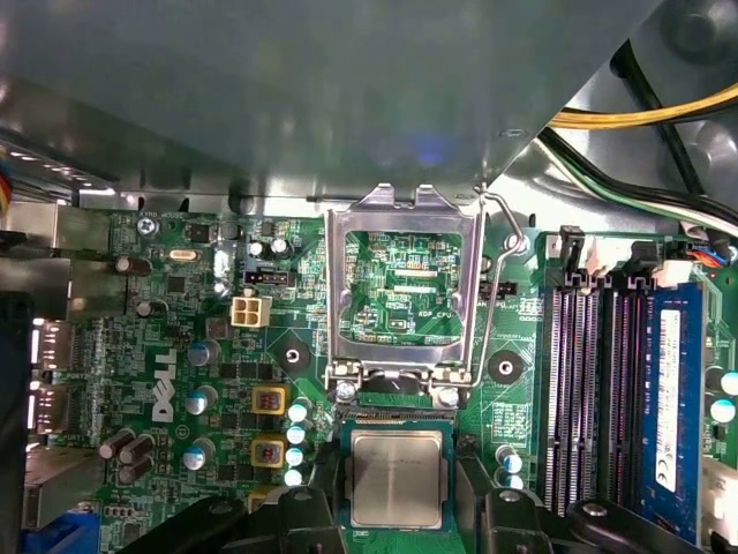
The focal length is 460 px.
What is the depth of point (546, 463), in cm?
15.5
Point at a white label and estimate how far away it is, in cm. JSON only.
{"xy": [667, 421], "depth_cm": 13.7}
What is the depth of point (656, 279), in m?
0.145
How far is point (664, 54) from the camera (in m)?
0.172
